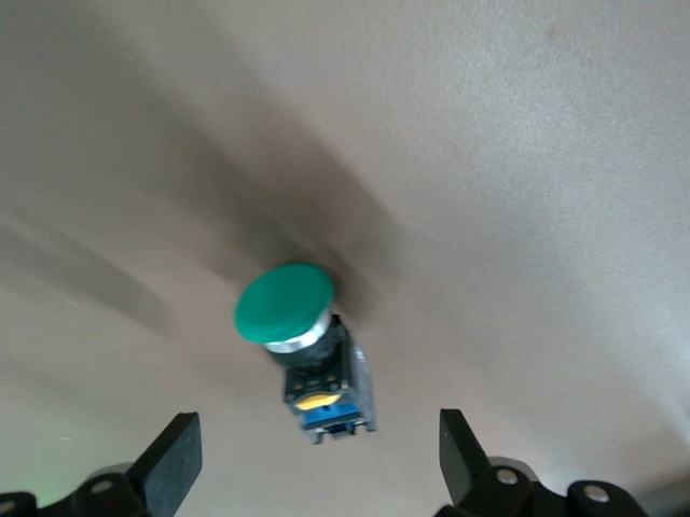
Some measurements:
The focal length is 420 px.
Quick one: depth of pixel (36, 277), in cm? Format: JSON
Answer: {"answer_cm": 16.4}
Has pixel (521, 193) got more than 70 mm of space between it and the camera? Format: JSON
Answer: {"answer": true}
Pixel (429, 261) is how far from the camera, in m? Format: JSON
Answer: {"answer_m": 0.172}
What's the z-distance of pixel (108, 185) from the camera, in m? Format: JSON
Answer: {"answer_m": 0.144}
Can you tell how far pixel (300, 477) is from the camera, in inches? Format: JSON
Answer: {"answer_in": 10.5}
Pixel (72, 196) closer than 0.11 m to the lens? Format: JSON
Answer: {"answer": false}
